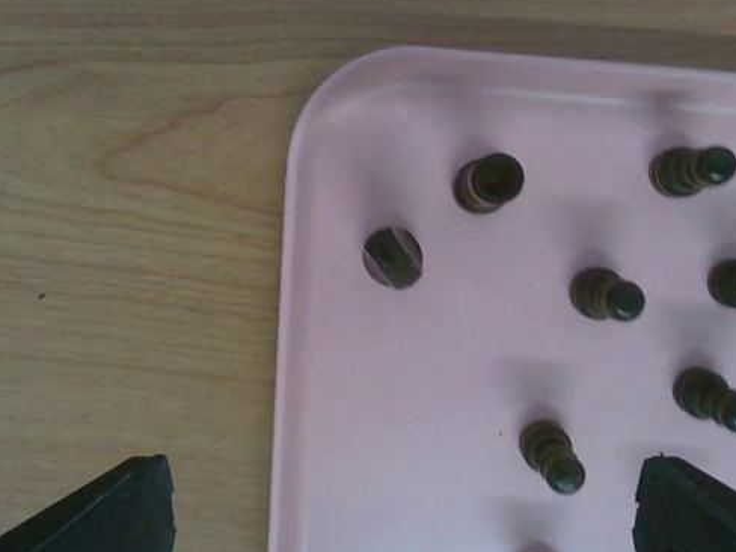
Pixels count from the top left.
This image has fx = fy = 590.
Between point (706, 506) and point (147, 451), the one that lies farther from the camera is point (147, 451).
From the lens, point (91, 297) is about 18.6 centimetres away.
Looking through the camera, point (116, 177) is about 18.3 centimetres away.
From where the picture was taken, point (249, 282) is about 18.4 centimetres away.
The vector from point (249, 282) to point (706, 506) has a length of 14.1 centimetres.
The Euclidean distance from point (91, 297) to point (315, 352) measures 7.1 centimetres.
